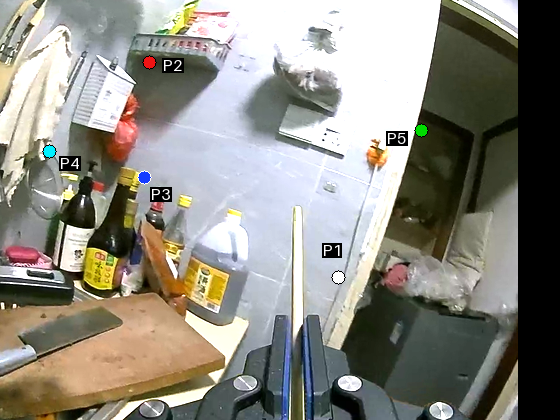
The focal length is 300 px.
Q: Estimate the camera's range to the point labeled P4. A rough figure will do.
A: approx. 55 cm
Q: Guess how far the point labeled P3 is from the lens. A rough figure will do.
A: approx. 77 cm
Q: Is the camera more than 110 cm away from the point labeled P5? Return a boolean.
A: true
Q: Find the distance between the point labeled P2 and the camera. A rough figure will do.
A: approx. 76 cm
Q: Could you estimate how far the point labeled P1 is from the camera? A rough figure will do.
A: approx. 70 cm
